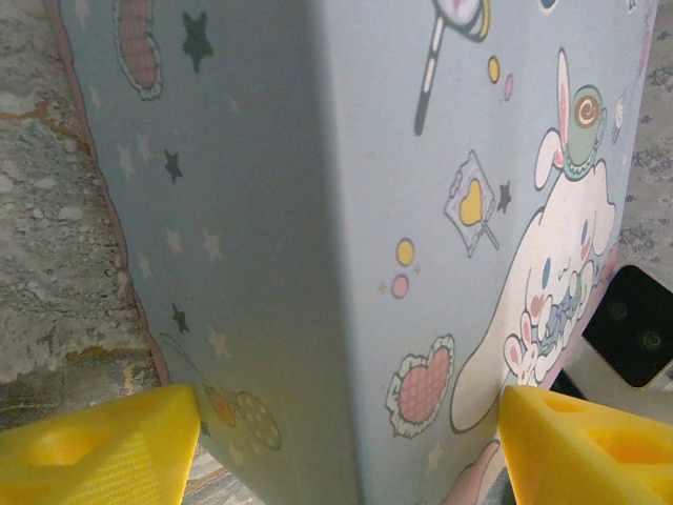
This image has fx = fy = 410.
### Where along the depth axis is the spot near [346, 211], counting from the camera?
0.050 m

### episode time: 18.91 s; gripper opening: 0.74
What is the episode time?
The episode time is 18.91 s.

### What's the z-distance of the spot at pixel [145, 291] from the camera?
0.094 m

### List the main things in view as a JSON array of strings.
["pale blue cartoon-print cover", "yellow gripper fingers", "black and white object", "stone-patterned floor"]

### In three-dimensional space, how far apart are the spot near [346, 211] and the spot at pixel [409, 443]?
0.042 m

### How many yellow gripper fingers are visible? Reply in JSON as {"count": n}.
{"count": 2}

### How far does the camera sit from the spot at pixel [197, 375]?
0.090 m

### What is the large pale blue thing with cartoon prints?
It is a surface covered in pale blue cartoon-print fabric, draped over an edge.

